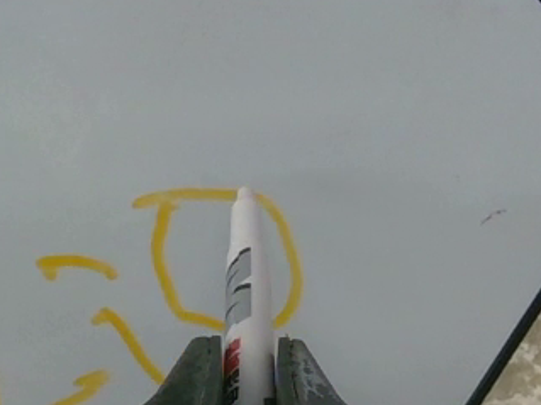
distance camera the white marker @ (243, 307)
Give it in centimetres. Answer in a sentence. Along the camera's viewing axis, the white marker @ (243, 307) is 14.1 centimeters out.
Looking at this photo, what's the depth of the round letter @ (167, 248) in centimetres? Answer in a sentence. The round letter @ (167, 248) has a depth from the camera of 19.5 centimeters.
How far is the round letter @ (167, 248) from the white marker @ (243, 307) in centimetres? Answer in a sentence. The estimated distance from the white marker @ (243, 307) to the round letter @ (167, 248) is 5.9 centimeters.
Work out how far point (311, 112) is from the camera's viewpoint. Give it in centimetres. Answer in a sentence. From the lens, point (311, 112) is about 20.5 centimeters away.
